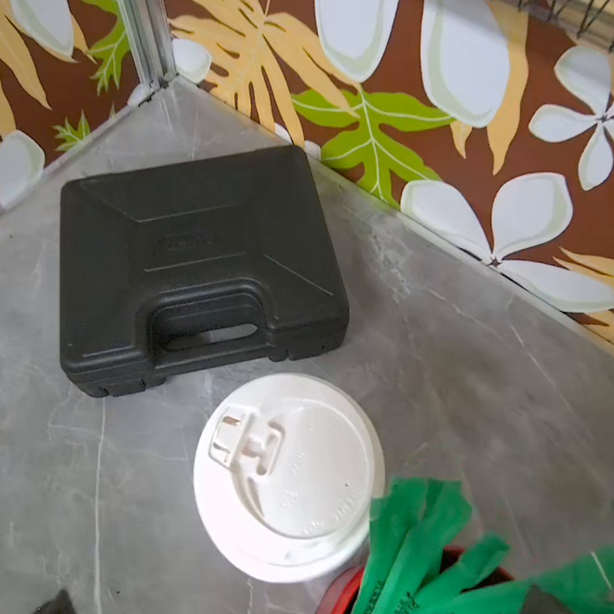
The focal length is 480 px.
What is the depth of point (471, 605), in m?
0.208
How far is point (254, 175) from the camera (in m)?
0.435
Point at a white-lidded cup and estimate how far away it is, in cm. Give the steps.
Location: (288, 477)
Endpoints: (193, 478), (385, 478)
Apparent size = 385 - 193 = 192 px
True size ≈ 8.5 cm
Depth = focal length × true size / apparent size = 480 × 8.5 / 192 = 21.2 cm
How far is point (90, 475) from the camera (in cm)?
39.2
